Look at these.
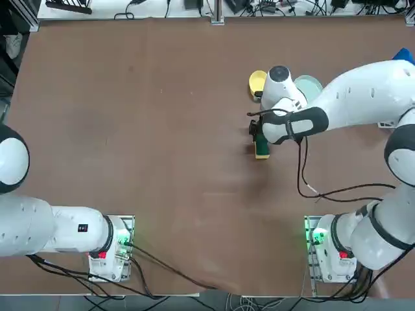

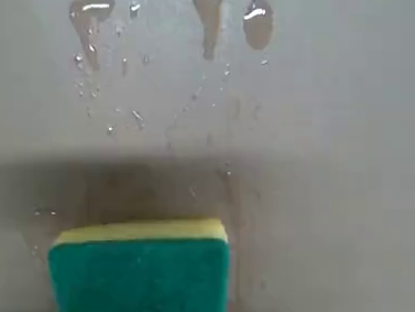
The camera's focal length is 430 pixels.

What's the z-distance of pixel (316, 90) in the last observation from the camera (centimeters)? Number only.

18.0

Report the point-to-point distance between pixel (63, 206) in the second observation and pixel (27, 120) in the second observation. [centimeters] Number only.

3.8

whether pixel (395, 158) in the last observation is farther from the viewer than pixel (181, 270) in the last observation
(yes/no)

Yes

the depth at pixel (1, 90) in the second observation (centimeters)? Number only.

16.6

